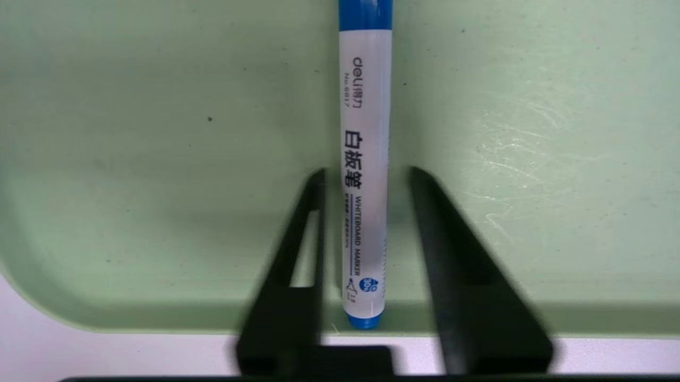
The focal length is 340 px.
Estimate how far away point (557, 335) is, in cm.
13.7
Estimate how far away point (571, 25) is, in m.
0.103
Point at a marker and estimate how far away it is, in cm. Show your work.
Location: (364, 159)
Endpoints: (341, 164), (388, 164)
Apparent size = 388 - 341 = 47 px
Actual size ≈ 1.5 cm
Depth = focal length · actual size / apparent size = 340 · 1.5 / 47 = 10.9 cm
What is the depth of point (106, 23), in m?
0.110
